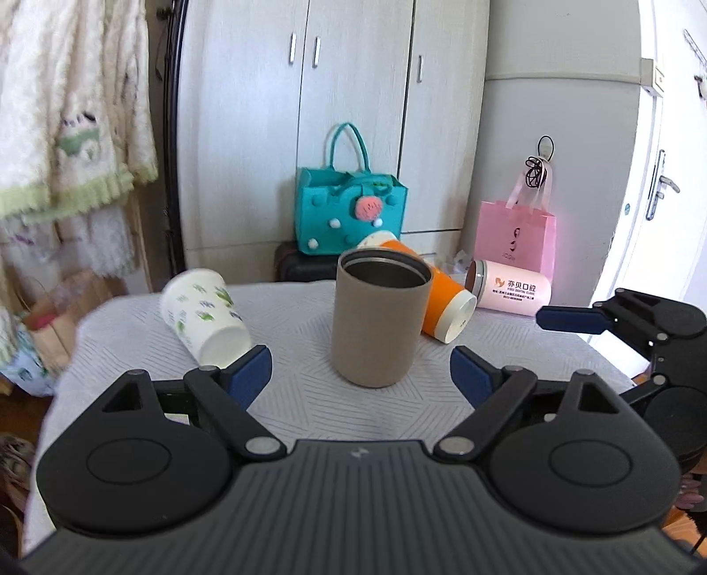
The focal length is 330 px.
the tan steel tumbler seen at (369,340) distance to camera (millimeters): 242
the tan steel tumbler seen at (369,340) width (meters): 0.07
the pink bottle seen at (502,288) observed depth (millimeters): 373
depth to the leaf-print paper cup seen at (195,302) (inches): 10
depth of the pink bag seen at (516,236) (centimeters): 94
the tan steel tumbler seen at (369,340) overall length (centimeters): 11
